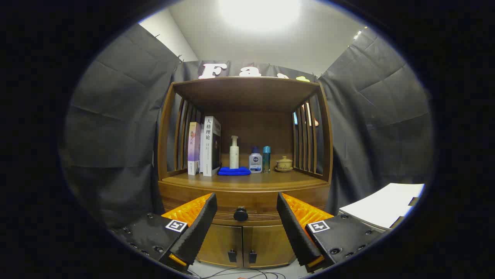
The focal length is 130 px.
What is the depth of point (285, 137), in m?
0.704
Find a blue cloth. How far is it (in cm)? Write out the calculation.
Position in the image: (234, 170)
Opposite edges: (218, 171), (250, 171)
Apparent span = 250 - 218 = 32 px
Actual span: about 13.3 cm
Depth = focal length * actual span / apparent span = 130 * 13.3 / 32 = 54.0 cm
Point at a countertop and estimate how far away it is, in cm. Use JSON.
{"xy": [270, 180], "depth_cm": 41.2}
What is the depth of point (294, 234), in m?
0.069
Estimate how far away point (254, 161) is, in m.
0.564
